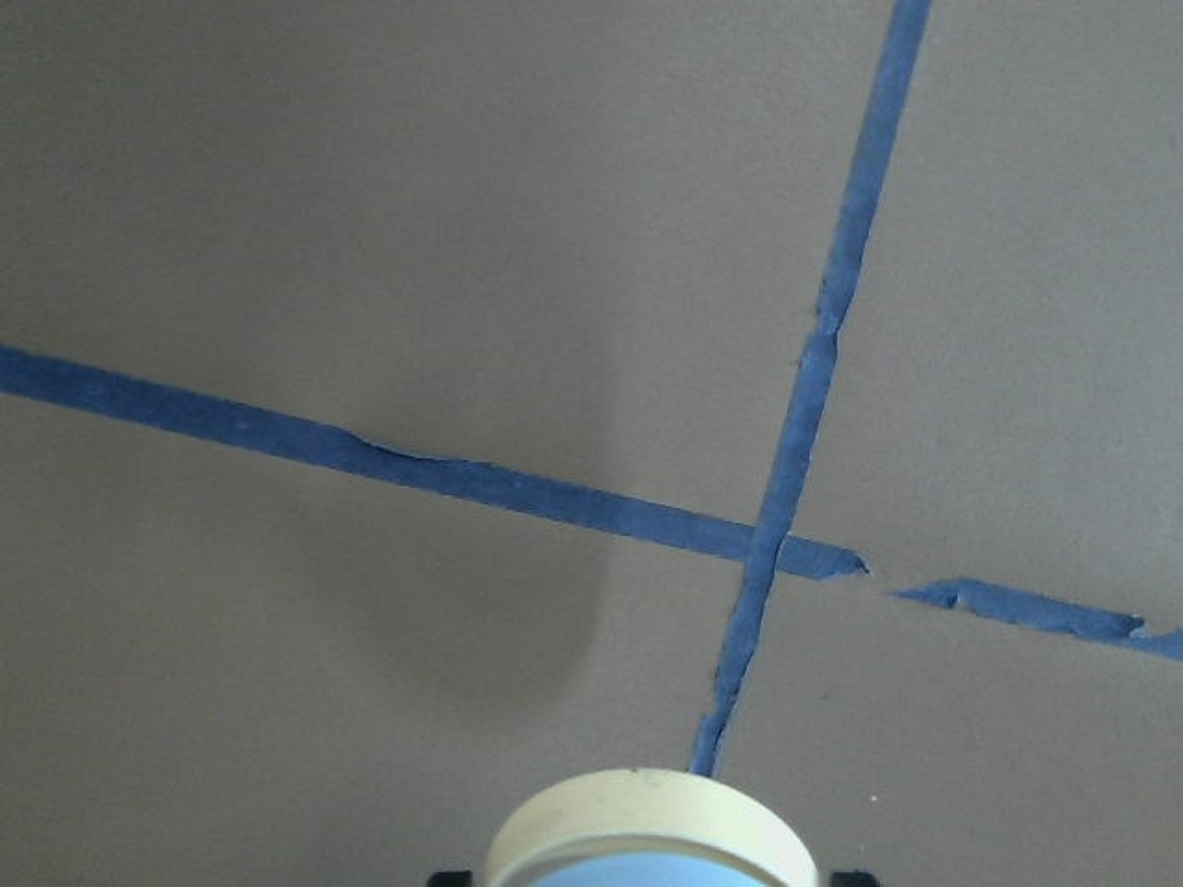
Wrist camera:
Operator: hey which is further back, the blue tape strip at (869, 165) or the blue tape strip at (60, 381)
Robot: blue tape strip at (869, 165)
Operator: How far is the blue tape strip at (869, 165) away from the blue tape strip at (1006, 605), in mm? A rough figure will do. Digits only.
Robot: 132
